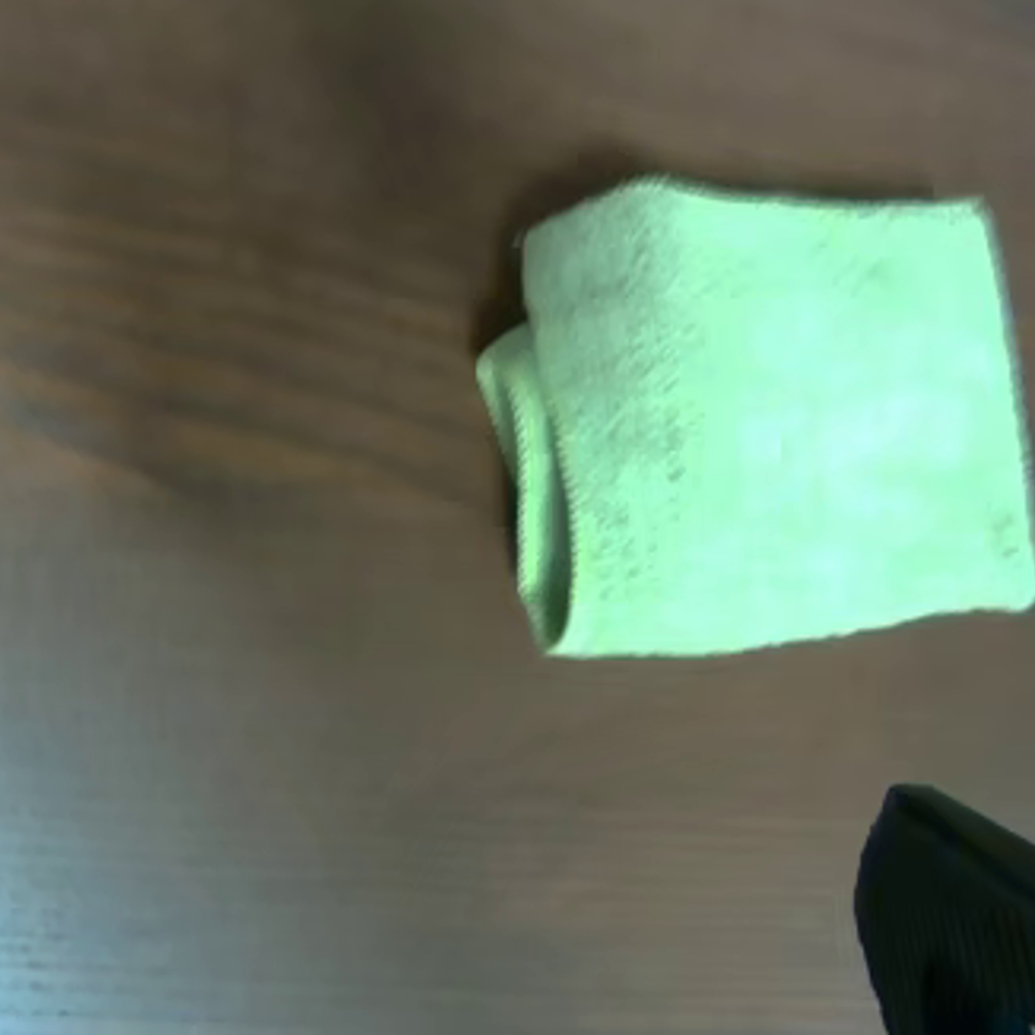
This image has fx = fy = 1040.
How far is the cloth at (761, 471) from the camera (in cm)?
27.7
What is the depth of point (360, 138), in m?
0.289
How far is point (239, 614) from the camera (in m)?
0.268
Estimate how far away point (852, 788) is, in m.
0.314
